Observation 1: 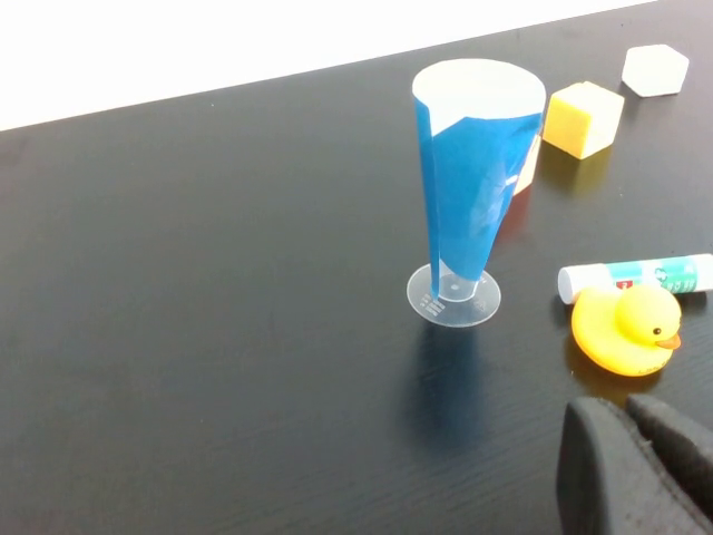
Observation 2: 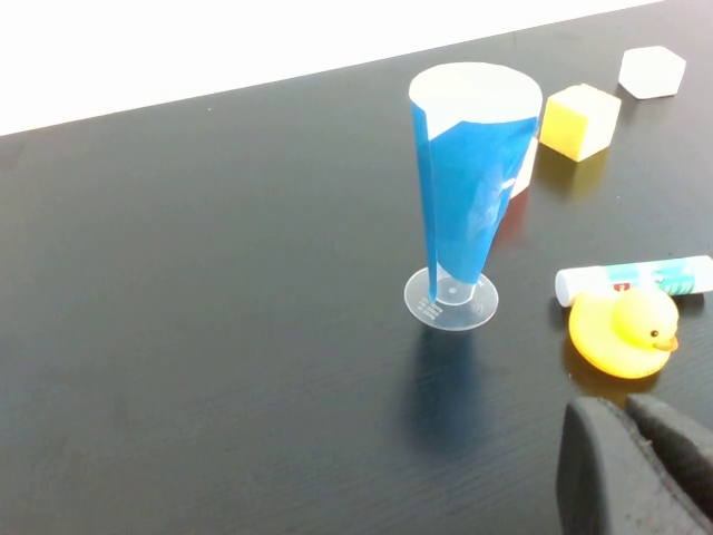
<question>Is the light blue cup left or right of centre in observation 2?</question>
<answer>right</answer>
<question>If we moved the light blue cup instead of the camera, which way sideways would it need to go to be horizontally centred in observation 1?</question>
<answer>left</answer>
